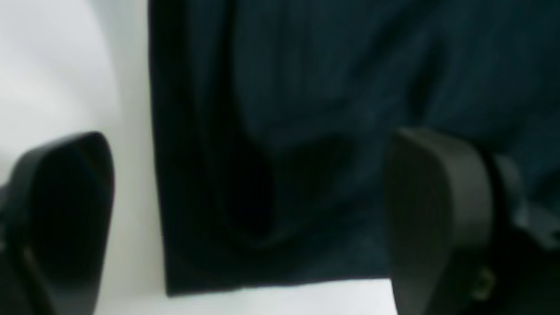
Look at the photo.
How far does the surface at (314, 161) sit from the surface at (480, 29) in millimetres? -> The straight-line distance between the surface at (480, 29) and the surface at (314, 161) is 76 millimeters.
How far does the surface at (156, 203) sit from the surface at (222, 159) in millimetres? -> The straight-line distance between the surface at (222, 159) and the surface at (156, 203) is 26 millimeters.
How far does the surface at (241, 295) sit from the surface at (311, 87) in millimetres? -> The straight-line distance between the surface at (311, 87) and the surface at (241, 295) is 73 millimeters.
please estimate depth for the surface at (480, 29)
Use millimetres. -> The surface at (480, 29) is at a depth of 174 millimeters.
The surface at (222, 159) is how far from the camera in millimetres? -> In this image, the depth of the surface at (222, 159) is roughly 157 millimeters.
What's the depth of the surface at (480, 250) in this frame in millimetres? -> The surface at (480, 250) has a depth from the camera of 76 millimeters.
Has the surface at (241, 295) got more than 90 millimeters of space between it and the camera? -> Yes
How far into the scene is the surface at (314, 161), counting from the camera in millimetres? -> The surface at (314, 161) sits 160 millimeters from the camera.
